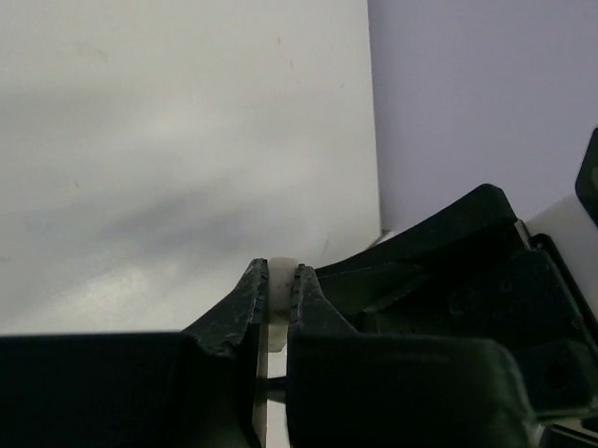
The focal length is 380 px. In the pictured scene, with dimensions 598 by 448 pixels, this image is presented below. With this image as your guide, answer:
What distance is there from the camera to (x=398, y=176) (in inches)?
32.92

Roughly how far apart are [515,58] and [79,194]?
698 mm

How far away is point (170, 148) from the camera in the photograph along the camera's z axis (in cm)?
38.9

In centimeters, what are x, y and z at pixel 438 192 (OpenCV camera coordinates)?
(29.7, -6.8, 79.9)

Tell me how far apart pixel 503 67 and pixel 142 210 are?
64.5 cm

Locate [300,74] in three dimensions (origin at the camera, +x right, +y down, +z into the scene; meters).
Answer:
(0.003, -0.223, 0.561)

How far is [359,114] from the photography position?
0.72 metres

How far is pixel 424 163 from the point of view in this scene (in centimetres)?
79.2

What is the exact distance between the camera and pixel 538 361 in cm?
12.8

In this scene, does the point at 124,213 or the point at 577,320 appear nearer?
the point at 577,320

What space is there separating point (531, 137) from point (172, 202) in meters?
0.63

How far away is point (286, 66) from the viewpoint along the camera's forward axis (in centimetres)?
53.2

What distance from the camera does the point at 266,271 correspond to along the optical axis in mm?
131

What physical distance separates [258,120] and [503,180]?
1.653 ft

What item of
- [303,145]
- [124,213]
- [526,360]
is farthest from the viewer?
[303,145]

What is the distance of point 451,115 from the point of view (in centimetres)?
73.1

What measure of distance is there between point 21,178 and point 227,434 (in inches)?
12.04

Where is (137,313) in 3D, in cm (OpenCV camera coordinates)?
(-16.2, 9.0, 37.4)

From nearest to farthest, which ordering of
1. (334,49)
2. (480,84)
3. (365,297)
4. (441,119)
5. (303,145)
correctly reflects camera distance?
(365,297)
(303,145)
(334,49)
(480,84)
(441,119)

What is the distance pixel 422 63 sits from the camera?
72.6cm

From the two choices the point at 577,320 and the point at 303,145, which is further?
the point at 303,145

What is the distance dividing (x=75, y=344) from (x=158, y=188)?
37.2 centimetres

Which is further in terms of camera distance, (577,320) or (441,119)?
(441,119)
